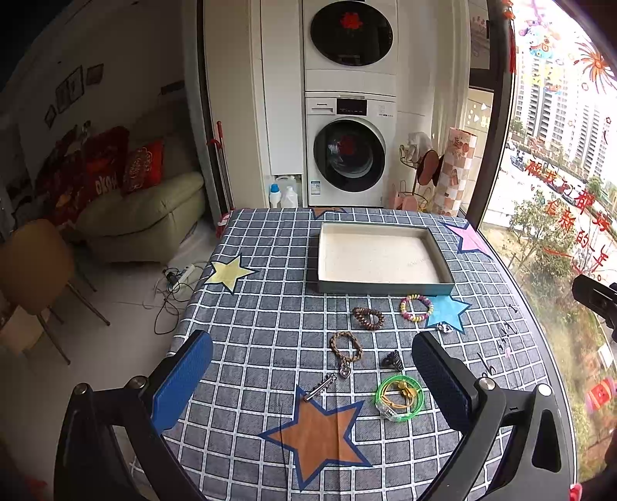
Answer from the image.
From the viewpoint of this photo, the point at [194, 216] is 1.33 m away.
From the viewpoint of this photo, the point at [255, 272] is 0.51 m away.
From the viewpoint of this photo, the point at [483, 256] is 0.54 m away.
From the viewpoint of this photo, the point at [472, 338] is 0.36 m away.
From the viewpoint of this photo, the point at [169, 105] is 1.24 m away.
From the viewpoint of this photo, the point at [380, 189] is 1.62 m away.
